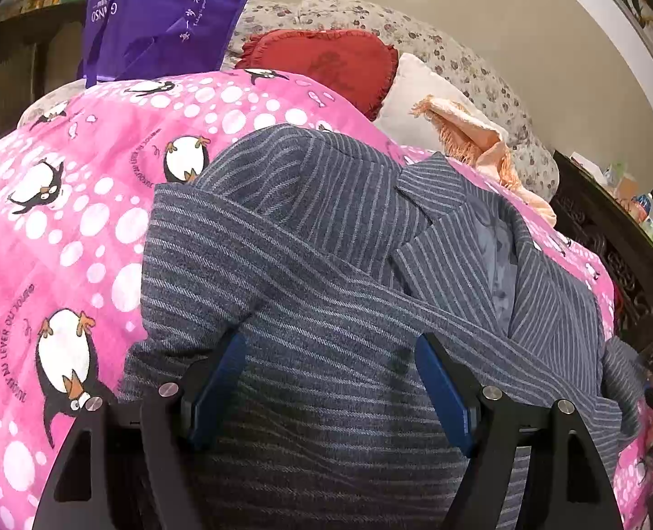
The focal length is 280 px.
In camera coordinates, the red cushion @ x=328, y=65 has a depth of 56.3 centimeters.
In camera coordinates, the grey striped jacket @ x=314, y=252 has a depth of 13.1 centimeters.
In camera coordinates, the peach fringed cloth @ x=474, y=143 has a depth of 56.6 centimeters.
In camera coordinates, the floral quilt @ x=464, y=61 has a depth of 62.6 centimeters.
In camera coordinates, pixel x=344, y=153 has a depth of 16.3 centimeters.
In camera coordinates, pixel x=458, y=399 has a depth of 7.0 centimeters.
